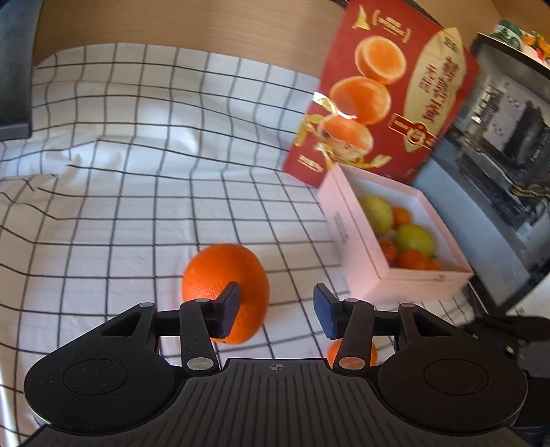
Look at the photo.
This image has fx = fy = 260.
At what distance from the camera does pixel (419, 120) appear?
Looks like 34.1 centimetres.
Compare the big orange at (226, 266) with pixel (335, 132): which one is closer to the camera?
That would be the big orange at (226, 266).
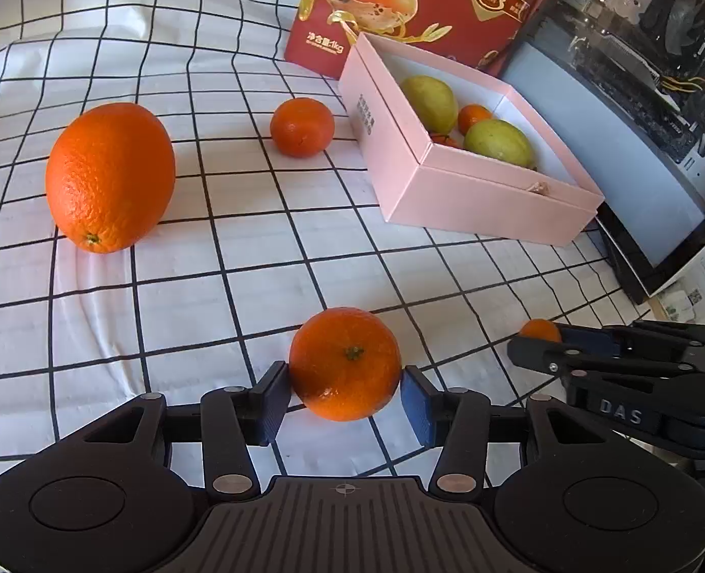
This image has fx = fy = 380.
At what distance from the camera does pixel (235, 82) appear?
Looks like 30.4 centimetres.
Compare the red printed package at (445, 3) with the pink box at (470, 196): which one is closer to the camera?
That would be the pink box.
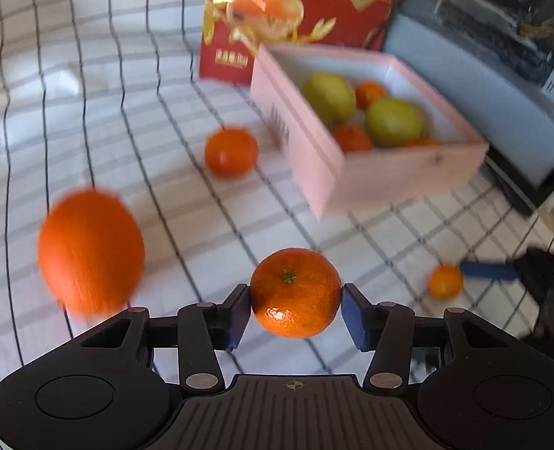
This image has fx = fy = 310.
At what distance from the camera does the mandarin at (295, 292) appear?
Looks like 12.6 centimetres.
Compare the dark screen at (502, 44) with the large orange at (90, 251): which one is closer to the camera?
That would be the large orange.
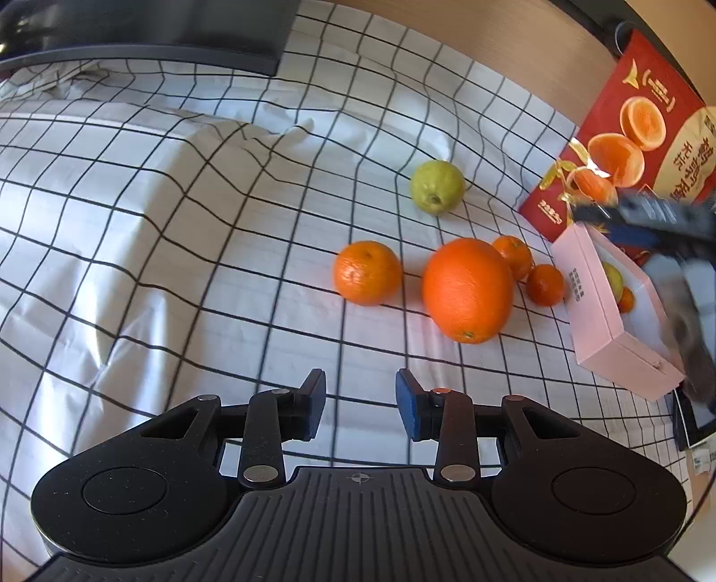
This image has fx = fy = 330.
At what distance from the camera does pixel (403, 236) appear?
Looks like 31.0 centimetres.
Compare the small orange at (627, 298) with the pink box at (595, 313): which one is closer to the camera?
That would be the pink box.
